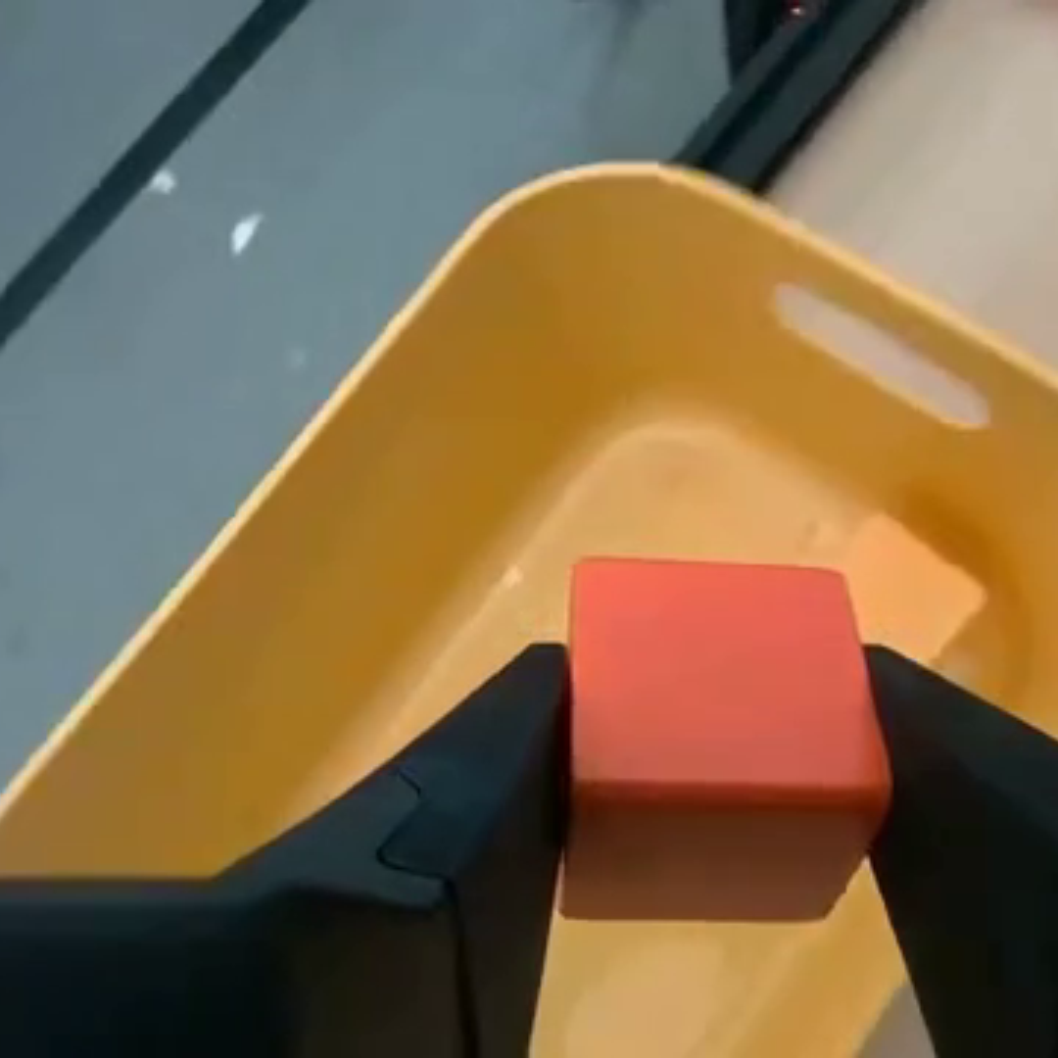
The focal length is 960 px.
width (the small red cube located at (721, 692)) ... 31 mm.
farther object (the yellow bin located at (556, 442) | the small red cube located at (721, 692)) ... The yellow bin.
